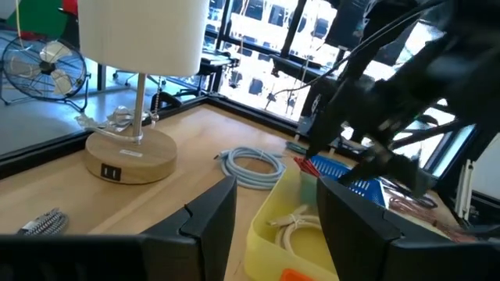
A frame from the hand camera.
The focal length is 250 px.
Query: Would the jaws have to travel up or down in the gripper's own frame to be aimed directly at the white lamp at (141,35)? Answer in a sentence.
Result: To aim directly at the white lamp at (141,35), the end effector must shift, in its own frame, up.
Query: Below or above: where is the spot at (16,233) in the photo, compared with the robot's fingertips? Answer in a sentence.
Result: In the photo, the spot at (16,233) is below the robot's fingertips.
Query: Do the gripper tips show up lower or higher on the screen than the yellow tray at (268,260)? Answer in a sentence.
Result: In the photo, the gripper tips appear higher than the yellow tray at (268,260).
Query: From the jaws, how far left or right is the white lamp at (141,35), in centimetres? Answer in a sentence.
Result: Relative to the jaws, the side-to-side position of the white lamp at (141,35) is 13.8 centimetres to the left.
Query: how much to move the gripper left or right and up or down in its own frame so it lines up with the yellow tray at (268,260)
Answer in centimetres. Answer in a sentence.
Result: In gripper coordinates, pointing the fingers straight at the yellow tray at (268,260) calls for a shift of 0.7 centimetres to the right and 15.4 centimetres down.
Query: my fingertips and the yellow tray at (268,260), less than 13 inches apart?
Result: Yes.
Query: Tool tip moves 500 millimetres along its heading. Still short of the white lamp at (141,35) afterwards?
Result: No.
